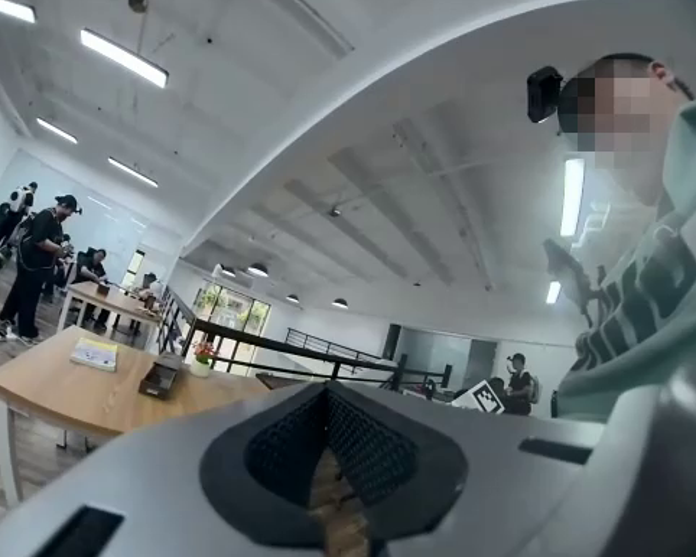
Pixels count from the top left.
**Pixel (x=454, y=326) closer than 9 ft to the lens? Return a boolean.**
false

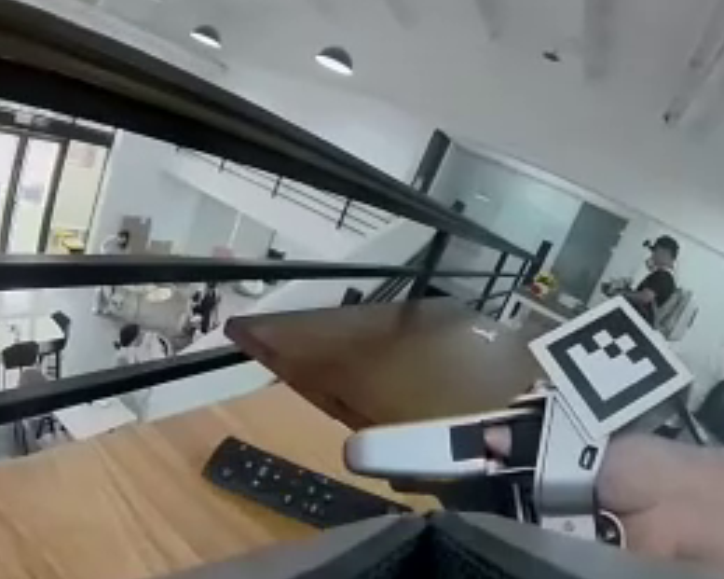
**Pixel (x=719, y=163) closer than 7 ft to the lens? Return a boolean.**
false

